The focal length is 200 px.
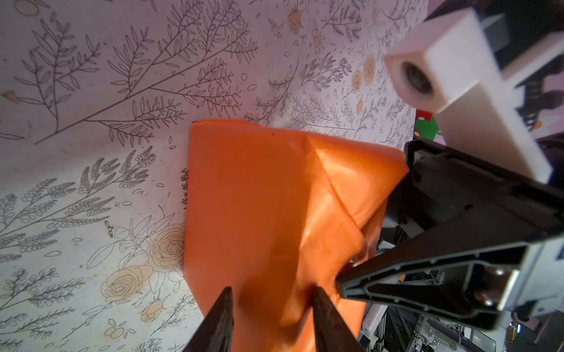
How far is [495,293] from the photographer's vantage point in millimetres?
91

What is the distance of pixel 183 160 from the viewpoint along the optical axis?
0.16 m

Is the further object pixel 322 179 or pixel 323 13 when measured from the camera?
pixel 323 13

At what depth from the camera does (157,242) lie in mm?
162

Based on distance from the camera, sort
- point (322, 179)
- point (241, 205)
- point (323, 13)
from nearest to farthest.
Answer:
1. point (322, 179)
2. point (241, 205)
3. point (323, 13)

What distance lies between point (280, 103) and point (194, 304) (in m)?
0.21

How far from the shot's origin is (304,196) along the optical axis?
0.233 feet

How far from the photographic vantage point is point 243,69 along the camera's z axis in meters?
0.17

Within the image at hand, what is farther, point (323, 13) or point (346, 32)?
point (346, 32)

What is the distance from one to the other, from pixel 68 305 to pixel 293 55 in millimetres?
268

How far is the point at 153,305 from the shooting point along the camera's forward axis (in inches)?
6.77

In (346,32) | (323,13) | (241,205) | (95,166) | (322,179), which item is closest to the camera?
(322,179)

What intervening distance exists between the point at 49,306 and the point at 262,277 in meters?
0.15

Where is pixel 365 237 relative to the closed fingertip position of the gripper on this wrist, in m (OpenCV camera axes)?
(0.048, -0.023, 0.010)

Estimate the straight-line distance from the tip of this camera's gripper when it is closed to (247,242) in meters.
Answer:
0.03

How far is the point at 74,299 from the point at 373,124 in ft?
1.39

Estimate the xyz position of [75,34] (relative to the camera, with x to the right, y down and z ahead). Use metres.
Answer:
(-0.110, -0.077, 0.109)

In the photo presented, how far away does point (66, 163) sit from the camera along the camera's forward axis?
4.62 inches

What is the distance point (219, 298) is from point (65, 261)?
0.12 meters

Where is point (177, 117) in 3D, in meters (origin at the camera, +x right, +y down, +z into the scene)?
(-0.074, -0.046, 0.150)

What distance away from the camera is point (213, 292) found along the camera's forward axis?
0.417 ft

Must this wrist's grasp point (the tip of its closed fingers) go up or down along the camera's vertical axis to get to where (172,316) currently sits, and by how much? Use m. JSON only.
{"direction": "down", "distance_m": 0.067}

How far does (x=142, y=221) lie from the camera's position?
15.1cm

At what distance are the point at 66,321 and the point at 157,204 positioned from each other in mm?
91

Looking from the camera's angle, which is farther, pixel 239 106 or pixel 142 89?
pixel 239 106

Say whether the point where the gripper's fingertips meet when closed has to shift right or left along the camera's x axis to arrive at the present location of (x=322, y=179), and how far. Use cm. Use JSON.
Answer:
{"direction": "right", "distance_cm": 1.7}

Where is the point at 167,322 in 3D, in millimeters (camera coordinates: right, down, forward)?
(-100, 123, 185)
